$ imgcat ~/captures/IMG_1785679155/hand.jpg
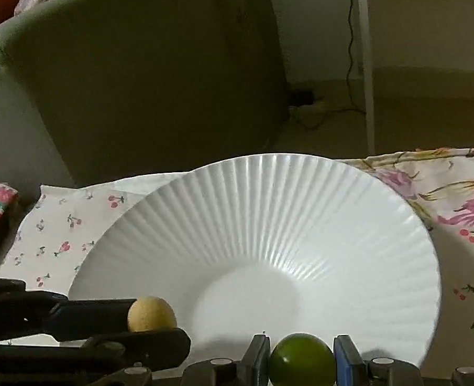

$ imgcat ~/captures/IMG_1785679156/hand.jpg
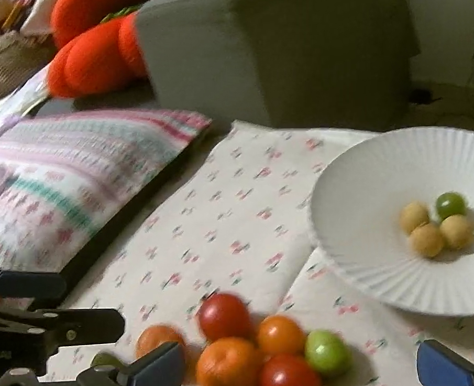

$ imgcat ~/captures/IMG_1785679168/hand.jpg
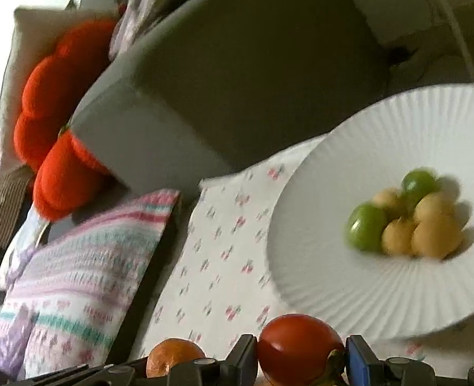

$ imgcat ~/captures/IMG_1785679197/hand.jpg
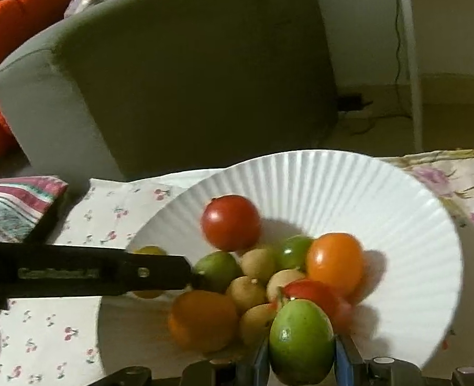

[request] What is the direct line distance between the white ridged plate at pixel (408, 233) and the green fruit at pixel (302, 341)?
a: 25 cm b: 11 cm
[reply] b
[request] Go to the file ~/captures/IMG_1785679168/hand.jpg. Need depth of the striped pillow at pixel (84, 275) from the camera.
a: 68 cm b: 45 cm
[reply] b
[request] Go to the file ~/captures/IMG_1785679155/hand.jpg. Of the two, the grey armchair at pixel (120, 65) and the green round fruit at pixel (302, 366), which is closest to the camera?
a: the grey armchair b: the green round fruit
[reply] b
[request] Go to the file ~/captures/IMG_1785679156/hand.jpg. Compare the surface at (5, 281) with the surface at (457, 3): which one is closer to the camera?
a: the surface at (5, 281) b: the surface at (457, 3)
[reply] a
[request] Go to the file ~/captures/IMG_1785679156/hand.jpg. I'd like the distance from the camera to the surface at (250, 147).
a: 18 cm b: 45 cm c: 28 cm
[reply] b
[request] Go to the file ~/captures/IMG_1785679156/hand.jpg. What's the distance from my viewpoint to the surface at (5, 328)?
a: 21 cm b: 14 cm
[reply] b
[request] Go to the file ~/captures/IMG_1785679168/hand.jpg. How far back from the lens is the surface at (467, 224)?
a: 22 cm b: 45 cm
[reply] a
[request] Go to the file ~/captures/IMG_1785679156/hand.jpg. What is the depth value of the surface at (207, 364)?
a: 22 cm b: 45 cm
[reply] a
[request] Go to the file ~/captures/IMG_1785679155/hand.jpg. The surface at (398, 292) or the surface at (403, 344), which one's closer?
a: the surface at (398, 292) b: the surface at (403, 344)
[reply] b
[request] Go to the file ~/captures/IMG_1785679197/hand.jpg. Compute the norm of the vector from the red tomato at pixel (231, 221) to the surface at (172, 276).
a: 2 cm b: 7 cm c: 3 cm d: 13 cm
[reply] b
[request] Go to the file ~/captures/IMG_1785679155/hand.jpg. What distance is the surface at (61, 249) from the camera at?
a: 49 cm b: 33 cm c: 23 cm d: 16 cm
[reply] b
